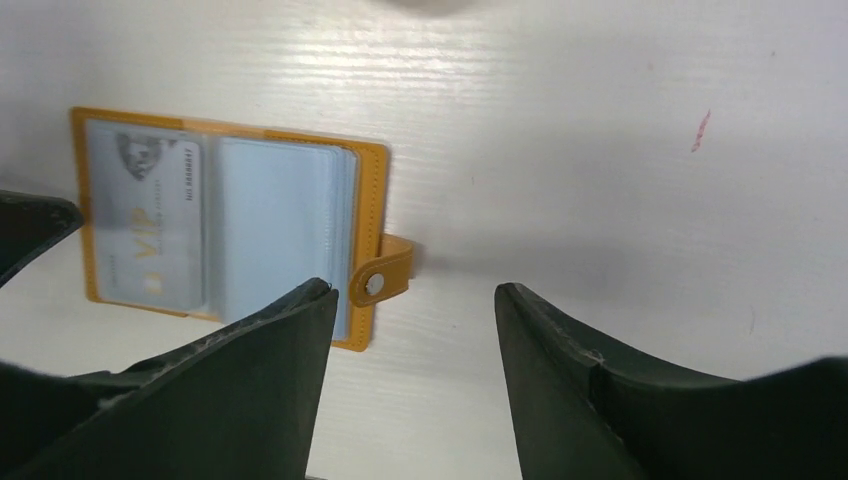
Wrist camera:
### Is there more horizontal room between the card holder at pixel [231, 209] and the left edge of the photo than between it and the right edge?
no

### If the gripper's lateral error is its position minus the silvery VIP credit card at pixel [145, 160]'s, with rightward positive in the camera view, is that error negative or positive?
positive

